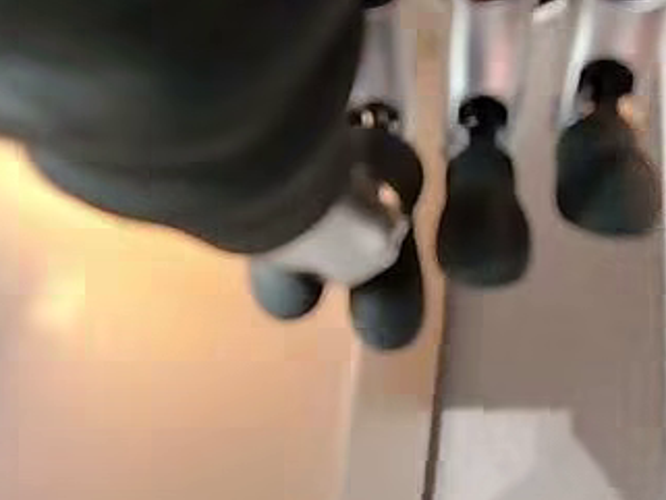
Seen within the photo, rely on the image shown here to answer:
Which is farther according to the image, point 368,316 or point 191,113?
point 368,316

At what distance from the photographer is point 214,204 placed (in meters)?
0.07

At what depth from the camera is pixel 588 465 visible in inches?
26.70

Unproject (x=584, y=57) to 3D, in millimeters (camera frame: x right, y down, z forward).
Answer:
(51, -39, 130)

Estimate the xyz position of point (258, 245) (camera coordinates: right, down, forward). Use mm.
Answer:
(-9, -1, 85)

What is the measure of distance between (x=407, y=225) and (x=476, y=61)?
42 millimetres

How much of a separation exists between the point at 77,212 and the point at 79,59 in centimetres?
10.0

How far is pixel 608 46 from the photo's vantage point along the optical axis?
12.7cm

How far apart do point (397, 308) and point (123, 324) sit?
0.204 feet

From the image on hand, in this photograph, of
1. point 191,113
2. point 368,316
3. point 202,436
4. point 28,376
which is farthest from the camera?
point 202,436

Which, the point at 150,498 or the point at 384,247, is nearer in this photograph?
the point at 384,247

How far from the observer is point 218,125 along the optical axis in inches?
2.40

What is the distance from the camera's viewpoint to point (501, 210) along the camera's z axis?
0.13m

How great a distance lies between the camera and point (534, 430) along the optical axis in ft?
2.42

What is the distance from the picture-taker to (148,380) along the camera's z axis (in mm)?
147

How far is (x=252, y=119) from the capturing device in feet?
0.21

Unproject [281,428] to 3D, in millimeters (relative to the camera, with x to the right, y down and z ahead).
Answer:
(-13, 45, 164)

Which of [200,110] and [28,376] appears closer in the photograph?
[200,110]

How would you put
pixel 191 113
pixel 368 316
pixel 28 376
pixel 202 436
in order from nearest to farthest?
pixel 191 113, pixel 28 376, pixel 368 316, pixel 202 436

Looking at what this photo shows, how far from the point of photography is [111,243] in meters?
0.15

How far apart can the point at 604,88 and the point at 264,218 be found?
86mm
